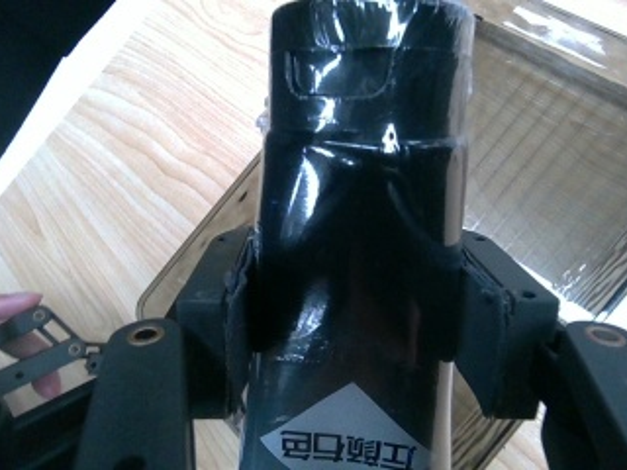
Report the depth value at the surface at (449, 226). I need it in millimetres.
80
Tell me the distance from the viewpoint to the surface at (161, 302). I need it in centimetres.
21.0
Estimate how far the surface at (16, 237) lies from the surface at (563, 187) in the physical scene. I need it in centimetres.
39.8
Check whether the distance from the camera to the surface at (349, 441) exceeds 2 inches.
Yes.
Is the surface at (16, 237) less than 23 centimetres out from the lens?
No.
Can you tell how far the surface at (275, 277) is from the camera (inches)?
3.2
